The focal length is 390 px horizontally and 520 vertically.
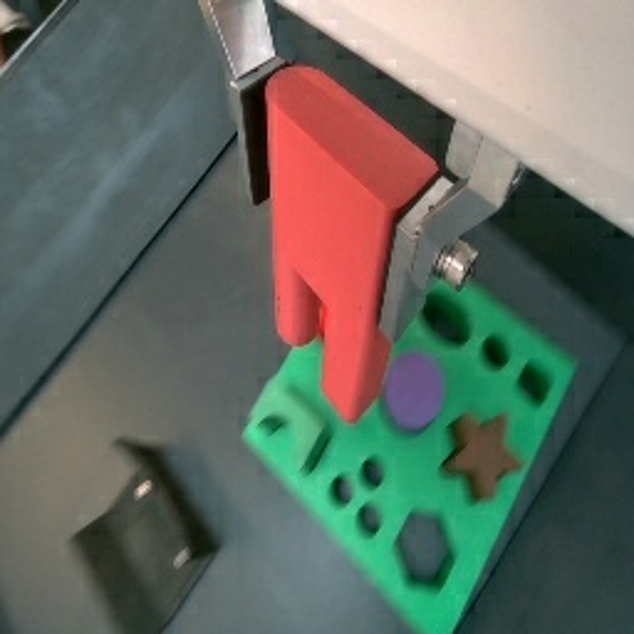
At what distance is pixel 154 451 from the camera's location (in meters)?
0.44

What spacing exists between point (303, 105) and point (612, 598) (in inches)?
14.17

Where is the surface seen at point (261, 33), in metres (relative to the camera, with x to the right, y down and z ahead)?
(-0.017, -0.074, 0.133)

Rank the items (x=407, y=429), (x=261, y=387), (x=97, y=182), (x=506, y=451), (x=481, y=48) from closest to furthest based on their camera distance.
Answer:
(x=481, y=48), (x=506, y=451), (x=407, y=429), (x=261, y=387), (x=97, y=182)

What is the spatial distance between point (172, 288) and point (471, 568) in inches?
16.26

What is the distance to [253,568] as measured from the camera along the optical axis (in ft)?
1.34

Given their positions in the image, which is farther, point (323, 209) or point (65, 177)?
point (65, 177)

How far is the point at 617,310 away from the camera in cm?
38.9

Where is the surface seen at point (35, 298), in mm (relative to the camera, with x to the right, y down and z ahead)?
(-346, -18, 483)

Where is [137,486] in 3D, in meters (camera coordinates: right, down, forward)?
(-0.198, 0.147, 0.442)

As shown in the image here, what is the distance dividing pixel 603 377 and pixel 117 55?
62.2cm

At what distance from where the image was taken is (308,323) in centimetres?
18.9

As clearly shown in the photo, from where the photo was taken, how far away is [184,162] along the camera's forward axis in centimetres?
52.6

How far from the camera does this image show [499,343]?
0.38m

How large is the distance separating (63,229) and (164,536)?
311 mm

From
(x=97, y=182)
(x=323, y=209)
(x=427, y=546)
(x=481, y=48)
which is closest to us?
(x=481, y=48)

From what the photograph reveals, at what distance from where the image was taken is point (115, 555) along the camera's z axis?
41.9 centimetres

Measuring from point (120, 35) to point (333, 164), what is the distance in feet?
1.62

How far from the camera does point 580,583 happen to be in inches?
12.36

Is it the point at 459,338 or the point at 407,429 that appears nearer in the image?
the point at 407,429

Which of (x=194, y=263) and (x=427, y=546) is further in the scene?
(x=194, y=263)

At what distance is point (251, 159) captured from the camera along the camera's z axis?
0.15 meters

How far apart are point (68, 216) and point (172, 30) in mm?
223
